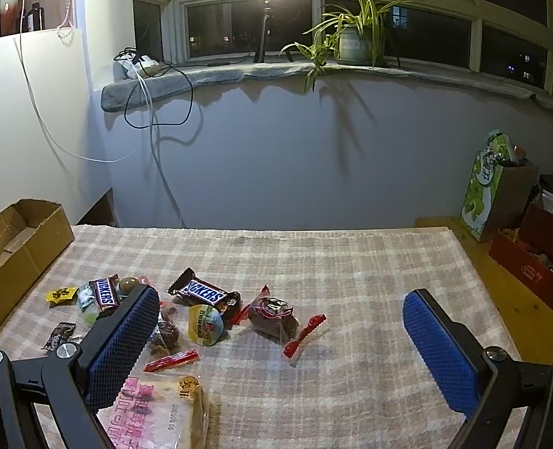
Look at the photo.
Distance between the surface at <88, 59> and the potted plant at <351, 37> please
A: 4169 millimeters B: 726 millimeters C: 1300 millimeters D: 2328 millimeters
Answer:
B: 726 millimeters
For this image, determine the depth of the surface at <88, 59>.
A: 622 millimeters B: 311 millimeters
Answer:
A: 622 millimeters
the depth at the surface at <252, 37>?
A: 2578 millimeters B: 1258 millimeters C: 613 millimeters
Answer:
B: 1258 millimeters
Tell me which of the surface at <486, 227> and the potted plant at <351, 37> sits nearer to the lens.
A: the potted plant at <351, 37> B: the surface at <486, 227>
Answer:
A: the potted plant at <351, 37>
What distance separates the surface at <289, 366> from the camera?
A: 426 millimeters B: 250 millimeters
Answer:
B: 250 millimeters
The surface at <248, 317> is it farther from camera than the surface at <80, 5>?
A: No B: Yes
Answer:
A: No
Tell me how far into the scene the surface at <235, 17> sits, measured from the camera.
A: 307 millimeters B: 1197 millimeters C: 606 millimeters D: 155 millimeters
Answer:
B: 1197 millimeters
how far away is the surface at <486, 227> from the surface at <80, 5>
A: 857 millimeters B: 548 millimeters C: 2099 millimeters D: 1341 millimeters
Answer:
D: 1341 millimeters
